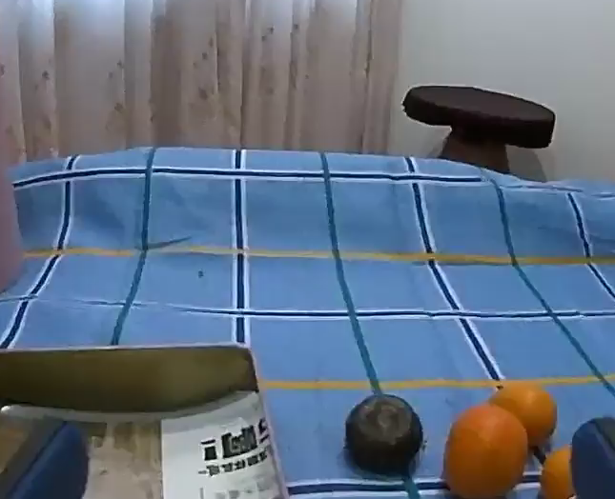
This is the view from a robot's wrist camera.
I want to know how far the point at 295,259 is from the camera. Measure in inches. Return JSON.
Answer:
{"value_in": 18.1}
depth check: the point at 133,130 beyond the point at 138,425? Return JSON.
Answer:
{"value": true}
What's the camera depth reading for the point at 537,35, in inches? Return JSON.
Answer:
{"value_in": 92.0}
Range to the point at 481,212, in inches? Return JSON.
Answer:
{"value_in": 19.6}
